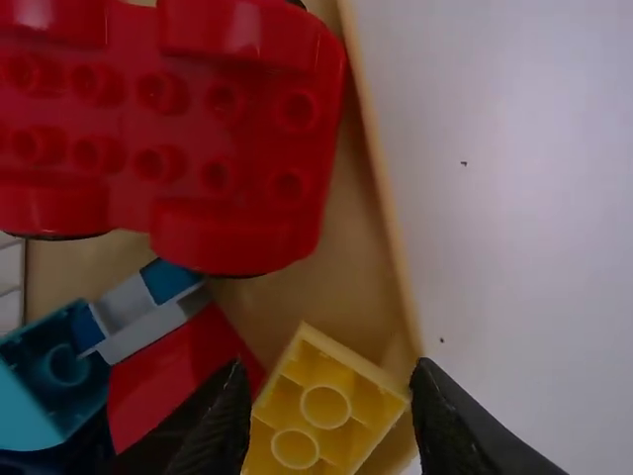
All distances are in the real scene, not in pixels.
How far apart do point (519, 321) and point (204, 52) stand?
0.105 meters

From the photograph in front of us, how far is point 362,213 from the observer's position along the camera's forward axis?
0.348ft

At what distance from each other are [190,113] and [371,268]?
6.1 centimetres

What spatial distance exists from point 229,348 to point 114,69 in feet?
0.256

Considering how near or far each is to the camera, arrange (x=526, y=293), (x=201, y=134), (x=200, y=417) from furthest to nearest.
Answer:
(x=526, y=293), (x=201, y=134), (x=200, y=417)

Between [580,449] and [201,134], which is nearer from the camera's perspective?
[201,134]

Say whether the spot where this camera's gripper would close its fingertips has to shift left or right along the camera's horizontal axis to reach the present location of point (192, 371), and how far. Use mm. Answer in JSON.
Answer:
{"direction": "left", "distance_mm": 35}

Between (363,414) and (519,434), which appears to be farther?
(519,434)

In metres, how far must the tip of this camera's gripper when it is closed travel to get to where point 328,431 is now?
0.015

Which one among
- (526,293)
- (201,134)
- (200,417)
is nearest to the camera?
(200,417)

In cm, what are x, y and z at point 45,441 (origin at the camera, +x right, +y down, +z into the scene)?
(-7.1, 5.1, 9.8)

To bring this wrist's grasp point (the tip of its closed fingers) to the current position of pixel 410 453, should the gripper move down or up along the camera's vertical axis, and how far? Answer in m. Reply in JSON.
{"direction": "down", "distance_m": 0.028}

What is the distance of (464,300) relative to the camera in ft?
0.363

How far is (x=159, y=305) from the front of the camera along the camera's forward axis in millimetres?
105

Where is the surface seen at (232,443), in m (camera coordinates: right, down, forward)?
(-0.020, 0.044, 0.083)

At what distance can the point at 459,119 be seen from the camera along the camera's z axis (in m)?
0.100

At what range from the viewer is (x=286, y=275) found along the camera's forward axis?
11.4cm

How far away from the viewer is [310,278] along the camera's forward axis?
0.113 meters

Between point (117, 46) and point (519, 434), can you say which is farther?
point (519, 434)

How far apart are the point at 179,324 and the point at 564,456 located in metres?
0.122

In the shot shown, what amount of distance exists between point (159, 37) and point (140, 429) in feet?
0.307

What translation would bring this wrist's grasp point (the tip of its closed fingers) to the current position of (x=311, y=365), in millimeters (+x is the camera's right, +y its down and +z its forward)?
(-4, -2, 6)

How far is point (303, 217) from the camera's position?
8.7 centimetres

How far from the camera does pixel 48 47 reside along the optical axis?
0.086 meters

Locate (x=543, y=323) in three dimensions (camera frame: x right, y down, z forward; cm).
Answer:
(6.2, 2.3, 10.9)

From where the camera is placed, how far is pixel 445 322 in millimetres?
113

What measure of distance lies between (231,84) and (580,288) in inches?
4.06
